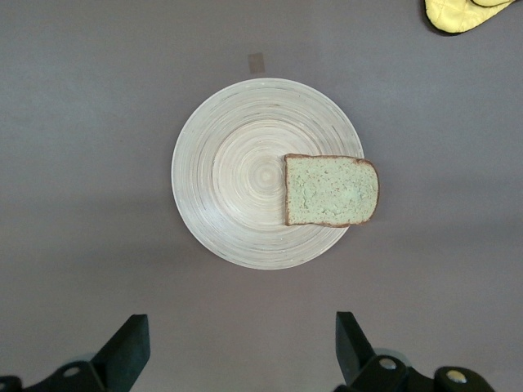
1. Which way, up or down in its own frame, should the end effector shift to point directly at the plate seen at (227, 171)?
up
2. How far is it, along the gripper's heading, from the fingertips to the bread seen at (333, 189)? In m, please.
0.328
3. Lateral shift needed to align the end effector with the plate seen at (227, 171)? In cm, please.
5.0 left
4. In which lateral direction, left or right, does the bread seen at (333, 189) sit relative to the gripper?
right
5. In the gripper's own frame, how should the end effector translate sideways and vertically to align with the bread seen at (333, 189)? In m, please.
0.115 right; 0.049 up
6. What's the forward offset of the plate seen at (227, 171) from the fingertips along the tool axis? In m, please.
0.364
